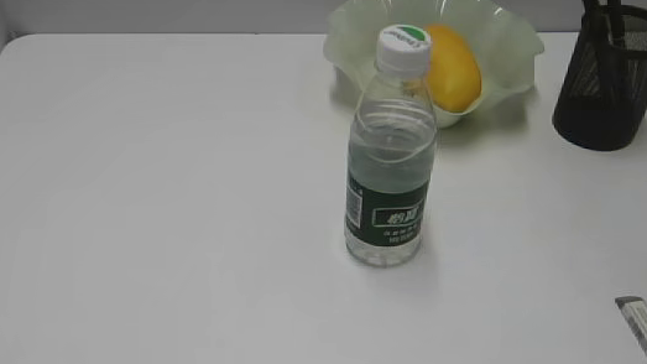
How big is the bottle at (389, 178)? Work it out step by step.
Actual size ~ 16.9 cm
Endpoints: (382, 264), (402, 25)
Apparent size = sqrt((402 - 382)**2 + (264 - 25)**2) = 240 px
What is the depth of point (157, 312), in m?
0.422
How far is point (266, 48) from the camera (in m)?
0.653
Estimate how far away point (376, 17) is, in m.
0.623
